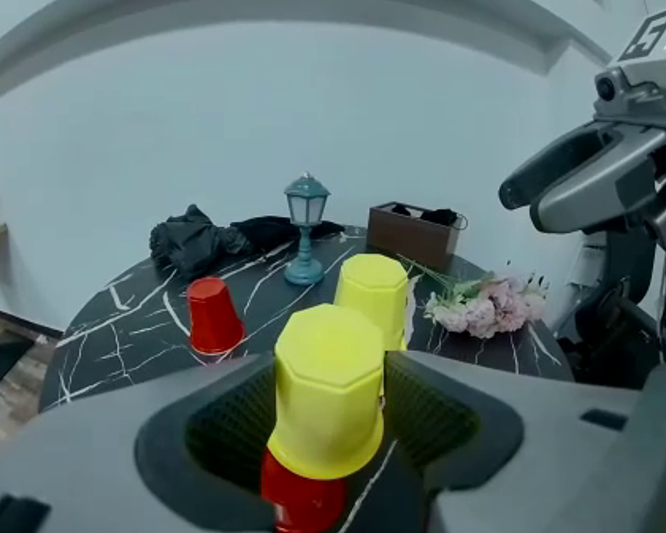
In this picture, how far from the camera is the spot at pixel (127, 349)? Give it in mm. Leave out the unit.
250
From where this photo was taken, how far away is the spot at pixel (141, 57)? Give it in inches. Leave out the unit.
17.0
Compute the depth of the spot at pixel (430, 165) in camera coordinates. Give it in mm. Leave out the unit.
693
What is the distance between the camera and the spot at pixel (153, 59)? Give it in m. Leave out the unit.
0.444
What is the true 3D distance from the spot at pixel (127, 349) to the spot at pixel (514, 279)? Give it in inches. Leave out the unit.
21.5
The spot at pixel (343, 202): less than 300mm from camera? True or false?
false
